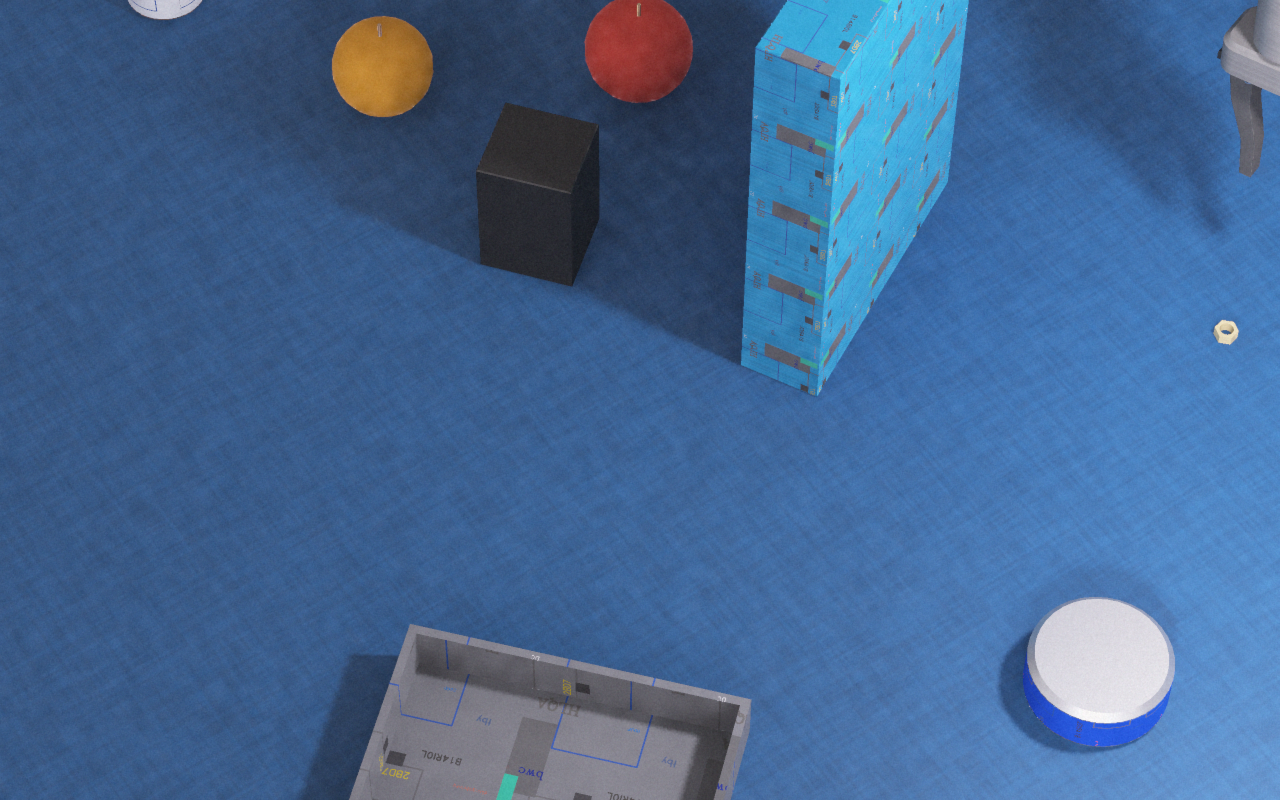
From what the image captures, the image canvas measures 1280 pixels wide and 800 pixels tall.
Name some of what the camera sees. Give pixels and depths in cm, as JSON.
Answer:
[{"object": "can", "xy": [1098, 671], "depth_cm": 205.5}, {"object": "nut", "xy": [1228, 327], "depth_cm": 223.9}]

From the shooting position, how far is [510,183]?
219.4 cm

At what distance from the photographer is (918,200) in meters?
2.255

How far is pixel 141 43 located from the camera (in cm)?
237.8

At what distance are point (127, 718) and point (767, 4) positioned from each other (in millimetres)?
672

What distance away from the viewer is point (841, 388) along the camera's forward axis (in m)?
2.215

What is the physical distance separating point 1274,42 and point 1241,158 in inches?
4.72

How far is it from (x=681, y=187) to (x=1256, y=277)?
369mm

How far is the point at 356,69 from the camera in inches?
90.48

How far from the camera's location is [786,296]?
214.6cm

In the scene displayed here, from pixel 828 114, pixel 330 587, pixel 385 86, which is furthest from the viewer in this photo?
pixel 385 86

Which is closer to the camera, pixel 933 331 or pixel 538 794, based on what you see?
pixel 538 794

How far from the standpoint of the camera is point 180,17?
239.1cm

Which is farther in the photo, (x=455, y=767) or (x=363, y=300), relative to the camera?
(x=363, y=300)

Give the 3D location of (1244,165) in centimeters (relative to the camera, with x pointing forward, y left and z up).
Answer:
(215.6, -36.3, 14.1)

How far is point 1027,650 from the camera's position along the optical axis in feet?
6.783

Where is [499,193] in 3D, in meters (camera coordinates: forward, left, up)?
(2.205, 0.086, 0.127)

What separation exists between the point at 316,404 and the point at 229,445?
0.060 m
